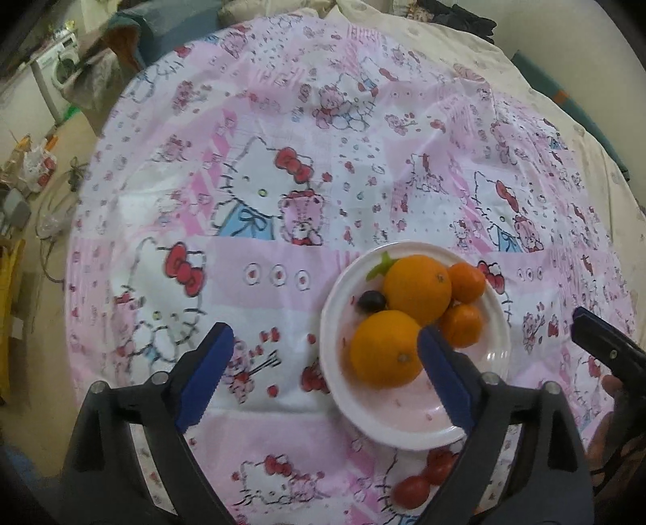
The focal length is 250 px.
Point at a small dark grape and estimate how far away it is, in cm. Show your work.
Position in the image: (371, 301)
Edge pixels: (357, 301), (386, 301)
Size in the image = 386 - 357 = 29 px
Real size: about 2.5 cm
Depth = focal length * real size / size in the image = 250 * 2.5 / 29 = 21.6 cm
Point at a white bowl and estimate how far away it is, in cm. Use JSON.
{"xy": [407, 418], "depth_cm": 17.6}
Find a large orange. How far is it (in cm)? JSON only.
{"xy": [416, 288], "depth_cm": 19.3}
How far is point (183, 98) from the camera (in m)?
0.25
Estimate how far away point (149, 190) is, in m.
0.20
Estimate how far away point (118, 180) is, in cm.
20.8
